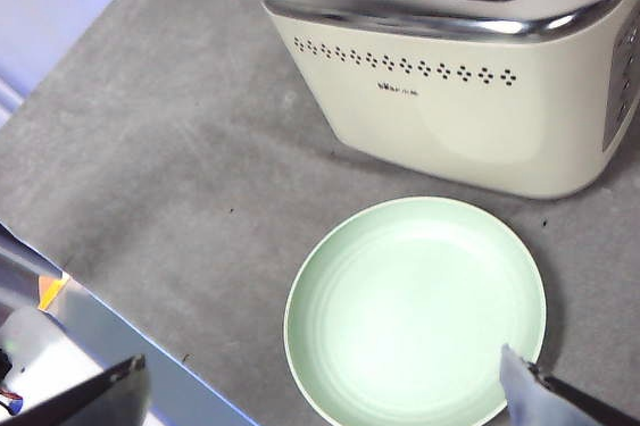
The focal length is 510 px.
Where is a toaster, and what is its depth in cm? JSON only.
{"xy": [505, 94], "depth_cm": 30.8}
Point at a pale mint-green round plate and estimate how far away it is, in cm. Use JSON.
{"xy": [406, 305], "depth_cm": 41.1}
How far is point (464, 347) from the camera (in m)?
0.382
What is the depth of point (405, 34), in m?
0.304
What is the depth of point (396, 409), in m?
0.381
